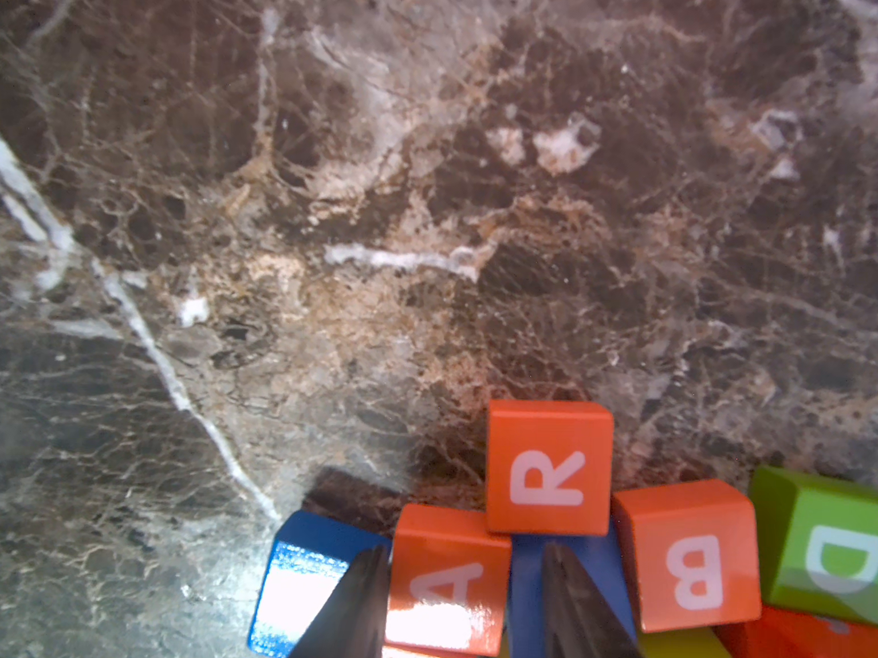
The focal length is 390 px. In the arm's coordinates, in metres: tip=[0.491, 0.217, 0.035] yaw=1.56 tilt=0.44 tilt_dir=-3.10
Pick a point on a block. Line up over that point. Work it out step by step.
Block: pixel (451, 580)
Where the gripper would land: (461, 570)
Gap right in the picture ~ -0.002 m
Gap up in the picture ~ -0.002 m
Picture right, in the arm's axes = (cos(yaw), sin(yaw)) = (cos(1.56), sin(1.56)) = (0.011, 1.000)
Picture up, in the arm's axes = (-sin(yaw), cos(yaw)) = (-1.000, 0.011)
Move = gap right * picture right + gap up * picture up = -0.002 * (0.011, 1.000) + (-0.002) * (-1.000, 0.011) = (0.002, -0.002) m
Goal = tip + move = (0.491, 0.217) + (0.002, -0.002) = (0.493, 0.215) m
Distance to move = sqrt(0.002**2 + (-0.002)**2) = 0.003 m
Lined up before the move (within 0.02 m)? 0.003 < 0.02, so yes
